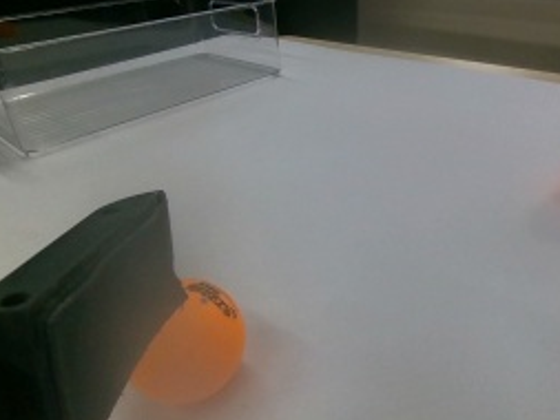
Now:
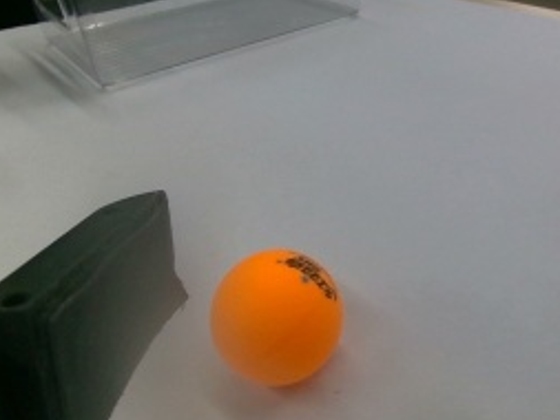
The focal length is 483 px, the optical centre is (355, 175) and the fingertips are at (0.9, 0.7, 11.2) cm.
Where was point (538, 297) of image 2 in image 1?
[430, 305]
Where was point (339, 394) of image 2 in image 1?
[247, 408]
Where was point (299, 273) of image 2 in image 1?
[199, 295]
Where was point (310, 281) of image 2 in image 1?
[210, 302]
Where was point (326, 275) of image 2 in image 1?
[226, 297]
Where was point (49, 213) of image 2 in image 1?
out of view
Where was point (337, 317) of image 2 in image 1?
[238, 334]
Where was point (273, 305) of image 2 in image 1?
[174, 326]
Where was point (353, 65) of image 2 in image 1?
[273, 118]
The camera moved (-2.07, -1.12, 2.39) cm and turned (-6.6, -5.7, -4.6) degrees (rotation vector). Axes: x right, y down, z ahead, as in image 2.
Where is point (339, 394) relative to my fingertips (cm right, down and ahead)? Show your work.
In image 1: (247, 408)
Lens distortion: small
Corrected for the turn = (247, 408) rotated by (6.6, 5.7, 4.6) degrees = (285, 333)
Disparity in y = 333 − 394 = -61 px
Pixels from centre = 333 − 175 = 158 px
Depth = (focal length × move down − pixels from centre × move ahead) ÷ disparity = (483 × (-1.12) − 158 × 2.39) ÷ (-61) = (-540.96 − 377.62) ÷ (-61) = -918.58 ÷ (-61) = 15.1 cm
Right of the camera = (x − centre x) × depth ÷ focal length = (339 − 355) × 15.1 ÷ 483 = -0.5 cm
Down from the camera = (y − centre y) × depth ÷ focal length = (394 − 175) × 15.1 ÷ 483 = 6.8 cm
Offset = (right, down, depth) − fingertips = (-0.5, 6.8, 15.1) − (0.9, 0.7, 11.2) = (-1.4, 6.1, 3.9) cm
Between the fingers? no
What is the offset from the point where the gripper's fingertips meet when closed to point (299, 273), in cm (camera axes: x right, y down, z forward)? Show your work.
In image 1: (199, 295)
Lens distortion: small
Corrected for the turn = (199, 295) rotated by (6.6, 5.7, 4.6) degrees = (247, 225)
Disparity in x = 247 − 299 = -52 px
Pixels from centre = 247 − 355 = -108 px
Depth = (focal length × move right − pixels from centre × move ahead) ÷ disparity = (483 × (-2.07) − (-108) × 2.39) ÷ (-52) = (-999.81 − (-258.12)) ÷ (-52) = -741.69 ÷ (-52) = 14.3 cm
Right of the camera = (x − centre x) × depth ÷ focal length = (299 − 355) × 14.3 ÷ 483 = -1.7 cm
Down from the camera = (y − centre y) × depth ÷ focal length = (273 − 175) × 14.3 ÷ 483 = 2.9 cm
Offset = (right, down, depth) − fingertips = (-1.7, 2.9, 14.3) − (0.9, 0.7, 11.2) = (-2.6, 2.2, 3.1) cm
Between the fingers? no
